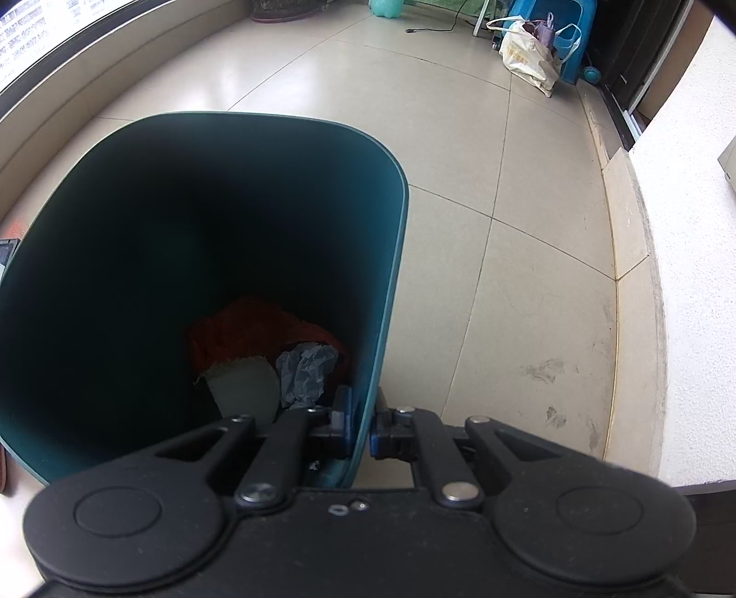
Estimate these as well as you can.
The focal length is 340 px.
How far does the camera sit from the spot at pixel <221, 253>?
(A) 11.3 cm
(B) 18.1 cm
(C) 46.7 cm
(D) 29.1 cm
D
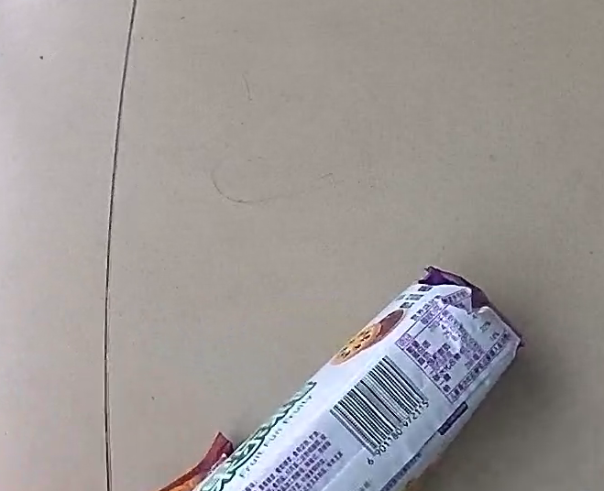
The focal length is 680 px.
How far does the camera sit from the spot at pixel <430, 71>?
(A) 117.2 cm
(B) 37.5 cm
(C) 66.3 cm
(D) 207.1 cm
B
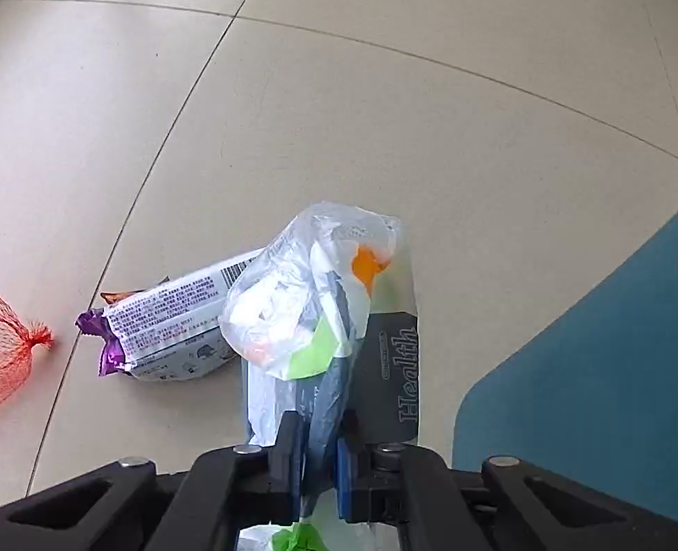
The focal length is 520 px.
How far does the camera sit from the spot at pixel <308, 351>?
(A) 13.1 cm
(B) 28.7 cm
A
